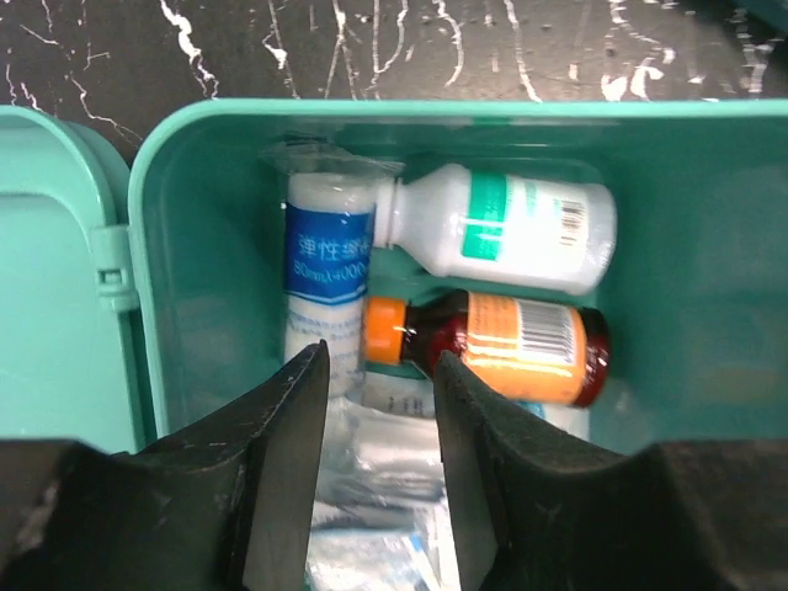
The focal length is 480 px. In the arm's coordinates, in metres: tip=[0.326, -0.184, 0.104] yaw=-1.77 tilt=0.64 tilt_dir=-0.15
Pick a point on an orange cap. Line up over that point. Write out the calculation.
Orange cap: pixel (384, 326)
Where the gripper would land: (386, 316)
Offset right in the picture ≈ 0.000 m
Offset up in the picture ≈ -0.004 m
Picture right, in the arm's axes = (cos(yaw), sin(yaw)) = (cos(-1.77), sin(-1.77)) = (-0.198, -0.980)
Picture up, in the arm's axes = (-sin(yaw), cos(yaw)) = (0.980, -0.198)
Move = offset right · picture right + offset up · picture up = 0.000 · (-0.198, -0.980) + (-0.004) · (0.980, -0.198) = (-0.004, 0.001) m
Target = tip + move = (0.326, -0.184) + (-0.004, 0.001) = (0.322, -0.183) m
Distance to move = √((-0.004)² + 0.001²) = 0.004 m
Lined up before the move (within 0.02 m)? 0.004 < 0.02, so yes
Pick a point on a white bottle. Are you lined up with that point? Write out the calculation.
White bottle: pixel (488, 227)
Where the gripper would land: (386, 316)
Offset right in the picture ≈ 0.038 m
Offset up in the picture ≈ 0.037 m
Picture right, in the arm's axes = (cos(yaw), sin(yaw)) = (cos(-1.77), sin(-1.77)) = (-0.198, -0.980)
Picture up, in the arm's axes = (-sin(yaw), cos(yaw)) = (0.980, -0.198)
Move = offset right · picture right + offset up · picture up = 0.038 · (-0.198, -0.980) + 0.037 · (0.980, -0.198) = (0.029, -0.045) m
Target = tip + move = (0.326, -0.184) + (0.029, -0.045) = (0.355, -0.229) m
Distance to move = √(0.029² + (-0.045)²) = 0.054 m
Lined up (within 0.02 m)? 0.054 ≥ 0.02, so no
